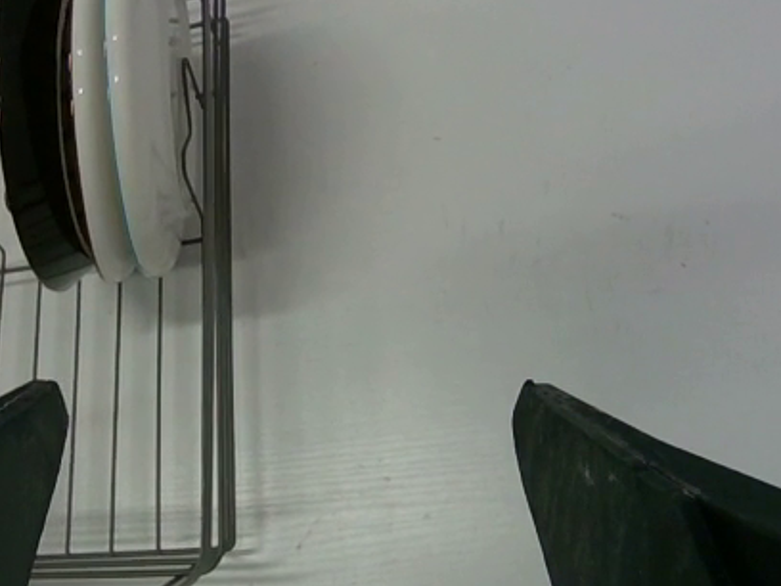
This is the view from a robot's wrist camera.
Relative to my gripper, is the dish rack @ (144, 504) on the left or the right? left
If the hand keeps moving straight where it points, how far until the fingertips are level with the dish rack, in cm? 12.2
